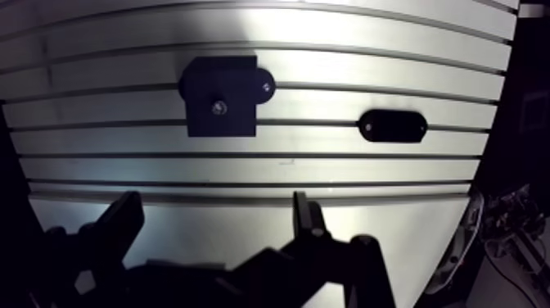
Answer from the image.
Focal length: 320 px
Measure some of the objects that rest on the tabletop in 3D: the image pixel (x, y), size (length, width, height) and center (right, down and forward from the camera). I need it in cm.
1. dark blue block: [221, 96], [11.5, 7.7, 7.5], [-5.7, -7.0, 34.4] cm

